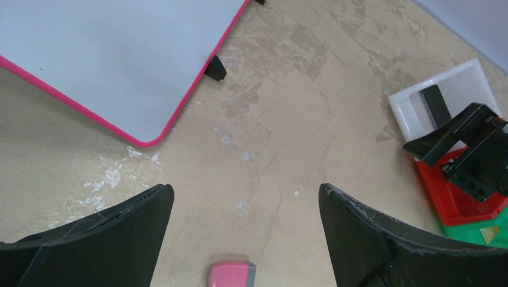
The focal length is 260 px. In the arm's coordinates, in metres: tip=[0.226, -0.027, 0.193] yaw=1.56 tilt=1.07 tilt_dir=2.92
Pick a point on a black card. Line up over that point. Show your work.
Black card: pixel (435, 107)
Spot straight below the gripper: (196, 194)
Error right in the picture ~ 0.391 m
Error up in the picture ~ 0.152 m
Picture right, in the arm's axes = (cos(yaw), sin(yaw)) = (cos(1.56), sin(1.56)) = (0.011, 1.000)
Picture up, in the arm's axes = (-sin(yaw), cos(yaw)) = (-1.000, 0.011)
Move = error right * picture right + error up * picture up = 0.391 * (0.011, 1.000) + 0.152 * (-1.000, 0.011) = (-0.148, 0.393) m
Target = tip + move = (0.226, -0.027) + (-0.148, 0.393) = (0.078, 0.366) m
Distance to move = sqrt((-0.148)**2 + 0.393**2) = 0.420 m
Already lined up (within 0.02 m)? 0.420 >= 0.02, so no
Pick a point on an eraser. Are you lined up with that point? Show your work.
Eraser: pixel (232, 275)
Spot straight below the gripper: (196, 194)
Error right in the picture ~ 0.043 m
Error up in the picture ~ -0.092 m
Picture right, in the arm's axes = (cos(yaw), sin(yaw)) = (cos(1.56), sin(1.56)) = (0.011, 1.000)
Picture up, in the arm's axes = (-sin(yaw), cos(yaw)) = (-1.000, 0.011)
Move = error right * picture right + error up * picture up = 0.043 * (0.011, 1.000) + (-0.092) * (-1.000, 0.011) = (0.092, 0.042) m
Target = tip + move = (0.226, -0.027) + (0.092, 0.042) = (0.318, 0.015) m
Distance to move = sqrt(0.092**2 + 0.042**2) = 0.101 m
Lined up (within 0.02 m)? 0.101 >= 0.02, so no
